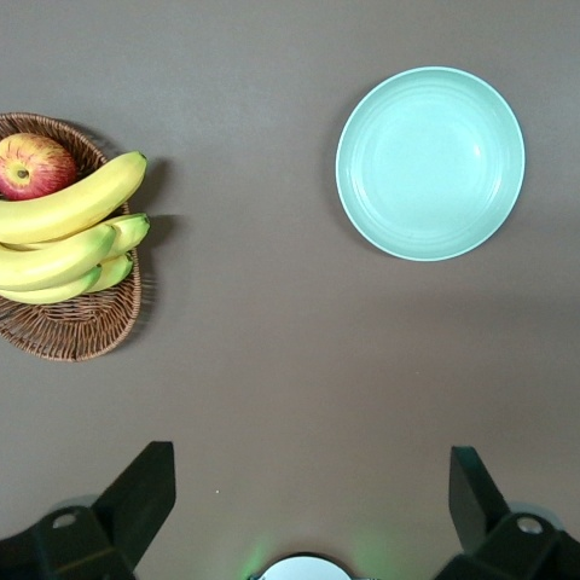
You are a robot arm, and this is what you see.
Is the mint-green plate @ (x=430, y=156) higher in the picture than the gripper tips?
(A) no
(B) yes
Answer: (B)
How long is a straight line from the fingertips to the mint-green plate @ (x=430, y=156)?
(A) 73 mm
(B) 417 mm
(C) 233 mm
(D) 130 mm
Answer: (B)
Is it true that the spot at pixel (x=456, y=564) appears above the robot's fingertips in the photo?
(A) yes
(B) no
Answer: (B)
